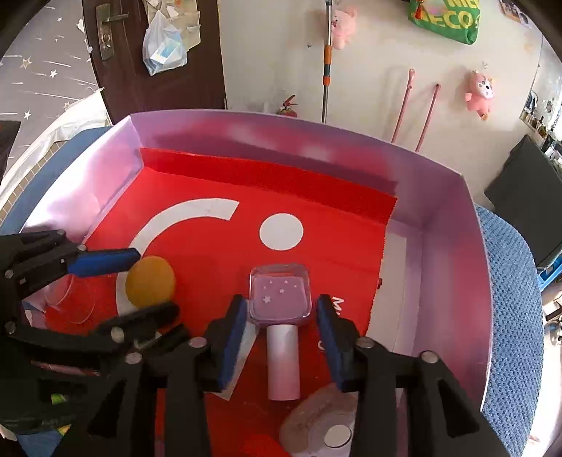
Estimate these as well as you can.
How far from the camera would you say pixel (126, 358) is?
Pixel (126, 358) sits about 5.7 cm away.
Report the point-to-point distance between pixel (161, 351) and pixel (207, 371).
Close to 5.8 cm.
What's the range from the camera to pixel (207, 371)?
Its depth is about 6.3 cm.
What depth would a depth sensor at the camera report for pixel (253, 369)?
Pixel (253, 369) sits about 10.8 cm away.
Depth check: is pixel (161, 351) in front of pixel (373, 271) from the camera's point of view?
yes
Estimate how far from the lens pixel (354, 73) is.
86.9 cm from the camera.
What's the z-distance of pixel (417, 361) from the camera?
Pixel (417, 361) sits about 6.0 cm away.
